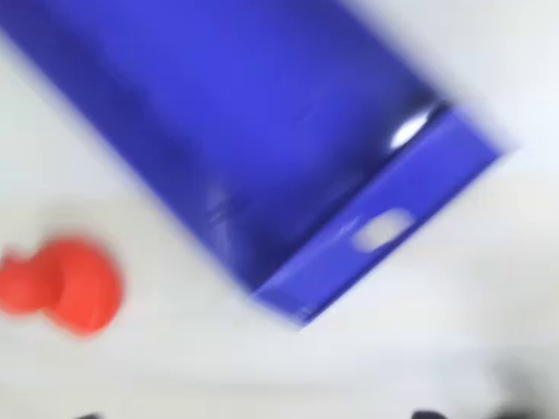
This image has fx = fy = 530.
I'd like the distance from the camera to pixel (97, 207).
30.8 cm
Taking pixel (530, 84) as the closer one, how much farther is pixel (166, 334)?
6.5 cm
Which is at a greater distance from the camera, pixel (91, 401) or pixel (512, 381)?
pixel (91, 401)
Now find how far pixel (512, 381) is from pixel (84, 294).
22.5 cm
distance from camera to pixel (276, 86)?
26.3 cm
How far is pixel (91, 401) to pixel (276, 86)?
21.3 cm
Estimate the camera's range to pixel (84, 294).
29.4 cm
